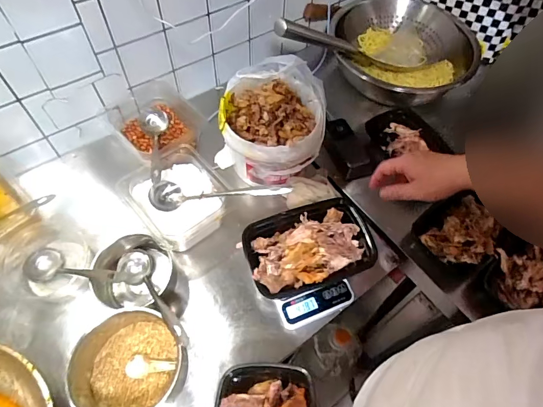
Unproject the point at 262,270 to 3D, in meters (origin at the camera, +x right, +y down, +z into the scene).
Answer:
(-0.012, 0.108, 0.616)

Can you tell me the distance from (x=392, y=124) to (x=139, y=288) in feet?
2.13

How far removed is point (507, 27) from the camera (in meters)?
0.96

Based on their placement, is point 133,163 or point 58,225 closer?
point 58,225

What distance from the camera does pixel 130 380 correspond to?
61.6 centimetres

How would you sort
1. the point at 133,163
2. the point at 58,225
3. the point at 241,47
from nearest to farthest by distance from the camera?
1. the point at 58,225
2. the point at 133,163
3. the point at 241,47

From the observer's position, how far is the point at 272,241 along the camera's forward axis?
66.7cm

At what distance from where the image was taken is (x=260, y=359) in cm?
66.7

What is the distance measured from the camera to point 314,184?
77.1cm

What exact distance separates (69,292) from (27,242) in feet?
0.44

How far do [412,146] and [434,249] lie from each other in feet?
0.83

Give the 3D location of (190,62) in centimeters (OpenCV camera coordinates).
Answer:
(-17.7, -31.4, 86.0)

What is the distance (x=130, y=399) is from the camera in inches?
23.66

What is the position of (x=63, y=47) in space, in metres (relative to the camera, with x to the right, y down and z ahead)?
(-0.354, -0.268, 0.672)

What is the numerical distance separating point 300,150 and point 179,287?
33.5 cm

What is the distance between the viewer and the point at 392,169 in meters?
0.60

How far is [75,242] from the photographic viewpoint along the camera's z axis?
2.428ft

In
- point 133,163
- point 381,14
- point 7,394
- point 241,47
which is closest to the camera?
point 7,394

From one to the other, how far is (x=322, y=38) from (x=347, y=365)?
36.58 inches

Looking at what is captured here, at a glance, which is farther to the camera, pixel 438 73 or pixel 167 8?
pixel 438 73

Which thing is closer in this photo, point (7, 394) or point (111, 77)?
point (7, 394)

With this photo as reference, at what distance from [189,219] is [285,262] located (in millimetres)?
212

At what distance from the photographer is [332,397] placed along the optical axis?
1313 mm
